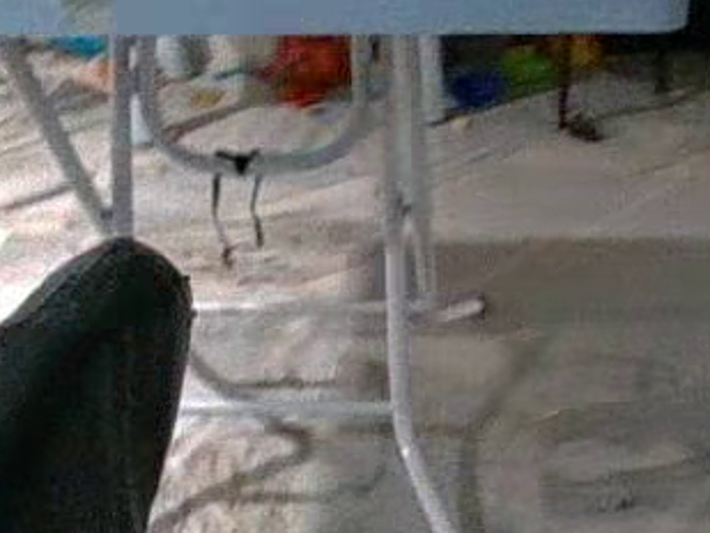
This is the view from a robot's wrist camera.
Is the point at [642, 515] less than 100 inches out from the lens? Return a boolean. True
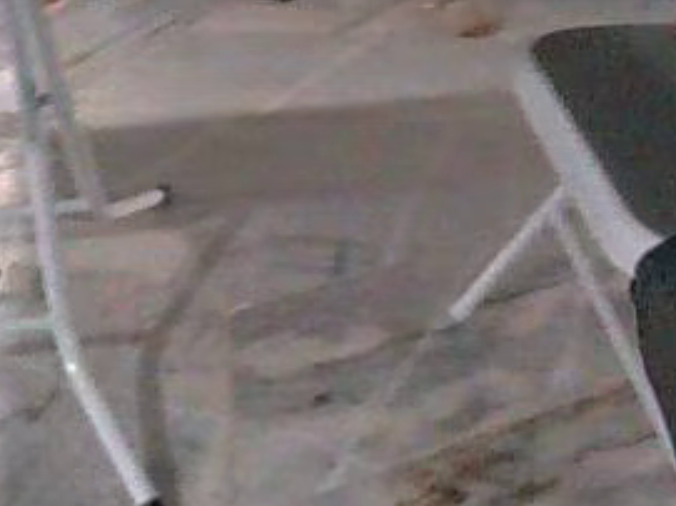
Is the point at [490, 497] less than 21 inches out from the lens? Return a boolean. False
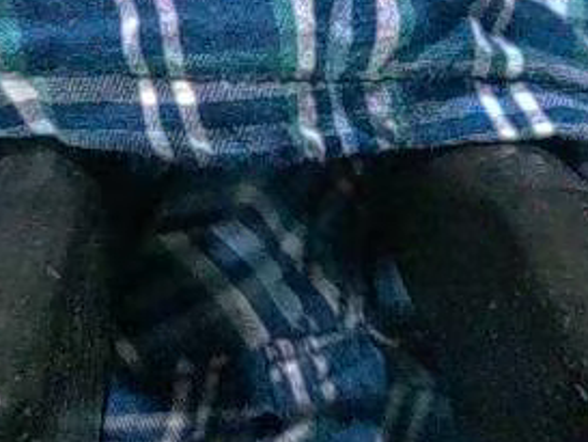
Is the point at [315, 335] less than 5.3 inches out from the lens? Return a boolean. True
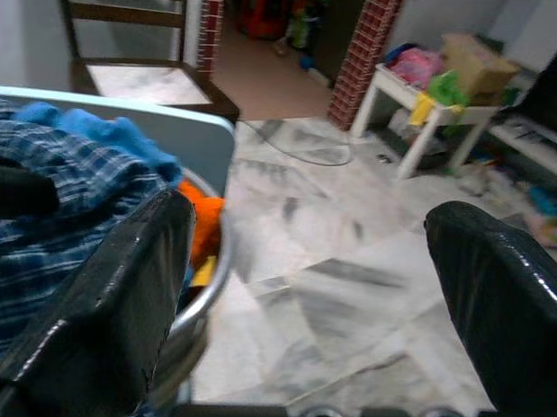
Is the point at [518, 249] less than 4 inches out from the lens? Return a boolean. True
